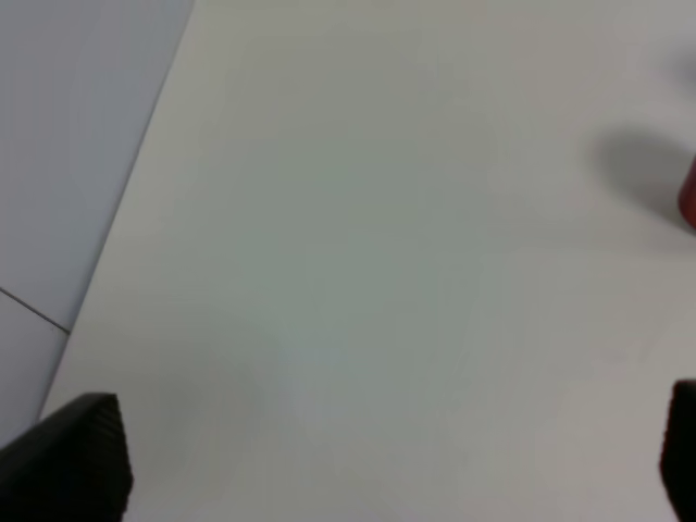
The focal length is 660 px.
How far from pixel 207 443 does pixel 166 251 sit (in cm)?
16.9

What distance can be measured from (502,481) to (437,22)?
1.388ft

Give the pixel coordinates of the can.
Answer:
(687, 196)

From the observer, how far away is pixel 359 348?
0.482 metres

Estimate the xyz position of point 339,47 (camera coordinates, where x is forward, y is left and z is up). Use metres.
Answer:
(0.639, 0.007, 0.201)

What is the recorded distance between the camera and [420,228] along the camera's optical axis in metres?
0.524

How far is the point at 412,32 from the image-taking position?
634 mm

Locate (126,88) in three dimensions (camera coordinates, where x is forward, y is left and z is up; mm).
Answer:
(583, 193, 147)

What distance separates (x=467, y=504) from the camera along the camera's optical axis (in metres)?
0.417

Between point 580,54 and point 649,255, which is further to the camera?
point 580,54

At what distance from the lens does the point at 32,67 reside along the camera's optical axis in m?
0.454

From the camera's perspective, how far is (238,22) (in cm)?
68.0

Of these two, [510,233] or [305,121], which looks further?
[305,121]

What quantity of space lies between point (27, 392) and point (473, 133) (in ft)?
1.334

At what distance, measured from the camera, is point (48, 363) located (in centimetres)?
51.6

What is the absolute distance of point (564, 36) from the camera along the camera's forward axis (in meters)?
0.599

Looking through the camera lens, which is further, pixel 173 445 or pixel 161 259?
pixel 161 259

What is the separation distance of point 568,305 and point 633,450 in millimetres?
105
